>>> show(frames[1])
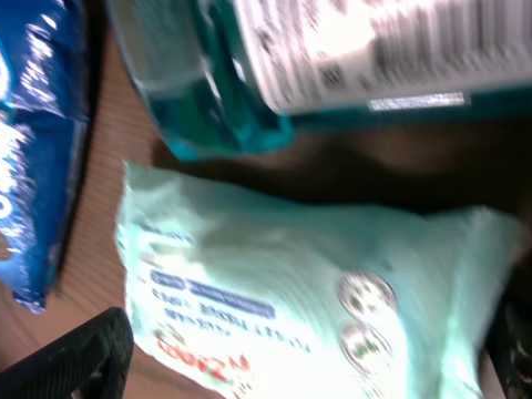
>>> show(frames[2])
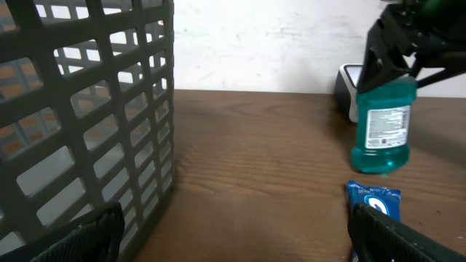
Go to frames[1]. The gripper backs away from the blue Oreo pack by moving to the right.
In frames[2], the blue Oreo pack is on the right.
